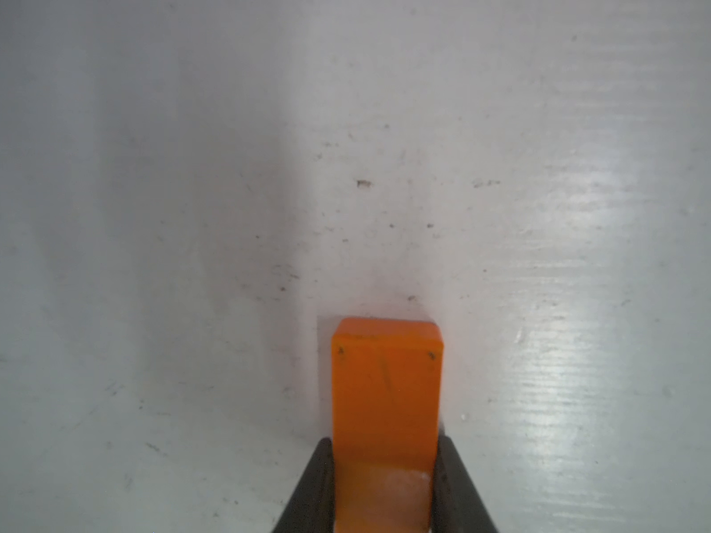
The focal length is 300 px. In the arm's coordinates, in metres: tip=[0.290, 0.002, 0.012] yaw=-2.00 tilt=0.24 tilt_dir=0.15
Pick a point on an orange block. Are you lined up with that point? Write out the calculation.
Orange block: at (370, 495)
Where the gripper would land: (374, 445)
Gap right in the picture ≈ 0.001 m
Gap up in the picture ≈ 0.000 m
Picture right, in the arm's axes = (cos(yaw), sin(yaw)) = (cos(-2.00), sin(-2.00)) = (-0.416, -0.909)
Picture up, in the arm's axes = (-sin(yaw), cos(yaw)) = (0.909, -0.416)
Move = gap right × picture right + gap up × picture up = 0.001 × (-0.416, -0.909) + 0.000 × (0.909, -0.416) = (0.000, -0.001) m
Goal = tip + move = (0.290, 0.002) + (0.000, -0.001) = (0.290, 0.001) m
Length of the move = √(0.000² + (-0.001)²) = 0.001 m
Lined up (within 0.02 m)? 0.001 < 0.02, so yes
